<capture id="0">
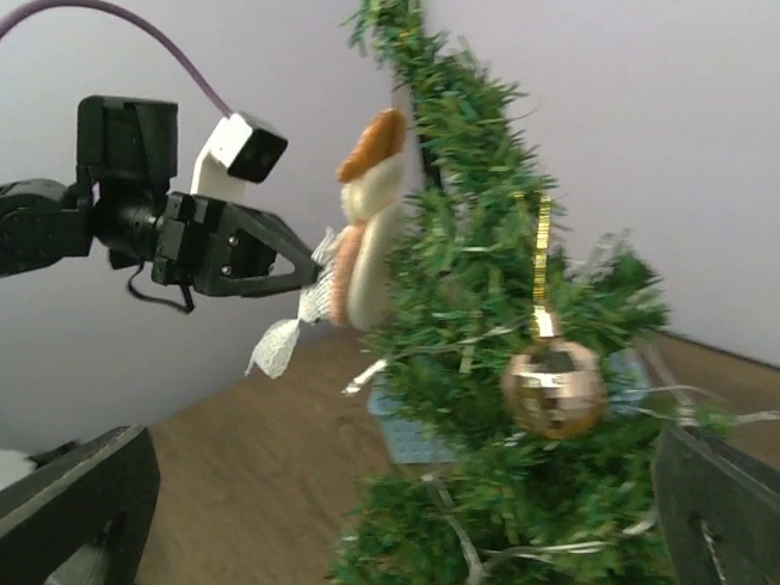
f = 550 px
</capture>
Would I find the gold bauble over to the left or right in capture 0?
Right.
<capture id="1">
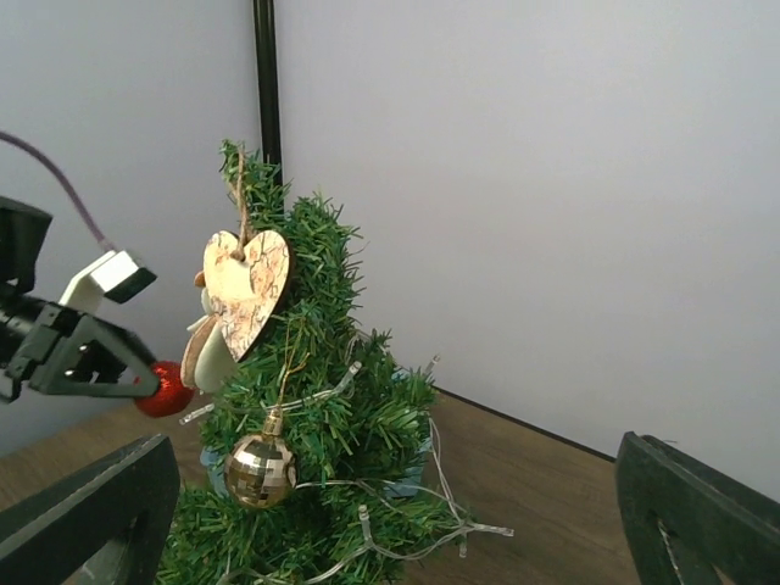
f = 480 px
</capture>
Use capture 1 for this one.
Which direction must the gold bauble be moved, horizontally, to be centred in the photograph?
Right.
